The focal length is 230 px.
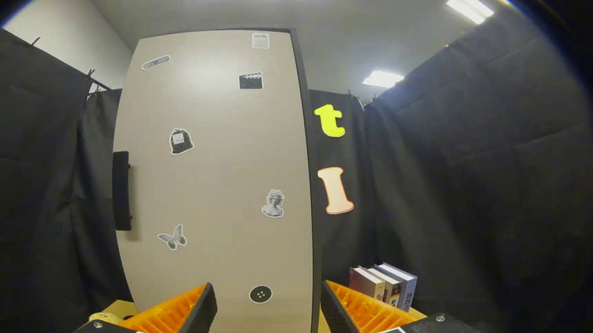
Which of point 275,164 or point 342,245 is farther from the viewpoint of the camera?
point 342,245

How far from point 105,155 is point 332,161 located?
4.609ft

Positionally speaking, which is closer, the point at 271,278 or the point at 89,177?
the point at 271,278

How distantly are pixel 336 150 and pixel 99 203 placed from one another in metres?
1.43

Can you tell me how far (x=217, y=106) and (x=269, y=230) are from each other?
24.4 cm

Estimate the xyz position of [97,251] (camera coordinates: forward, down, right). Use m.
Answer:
(0.791, 0.506, -1.086)

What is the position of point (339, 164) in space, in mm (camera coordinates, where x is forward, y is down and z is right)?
(1288, -15, 249)

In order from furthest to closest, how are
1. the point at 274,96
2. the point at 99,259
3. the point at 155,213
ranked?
the point at 99,259 → the point at 274,96 → the point at 155,213

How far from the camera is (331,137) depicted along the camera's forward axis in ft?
4.35

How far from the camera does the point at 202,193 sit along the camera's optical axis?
30.8 centimetres

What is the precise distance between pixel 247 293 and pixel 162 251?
151 mm

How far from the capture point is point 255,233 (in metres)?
0.32

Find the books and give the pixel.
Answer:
(377, 284)

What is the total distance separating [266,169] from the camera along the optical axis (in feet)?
1.14

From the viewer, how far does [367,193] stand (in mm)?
1250

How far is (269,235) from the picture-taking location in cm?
32.5

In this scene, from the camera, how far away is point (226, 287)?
28.3cm

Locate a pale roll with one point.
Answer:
(104, 317)

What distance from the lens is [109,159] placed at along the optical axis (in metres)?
1.05

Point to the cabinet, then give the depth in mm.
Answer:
[216, 188], 316 mm
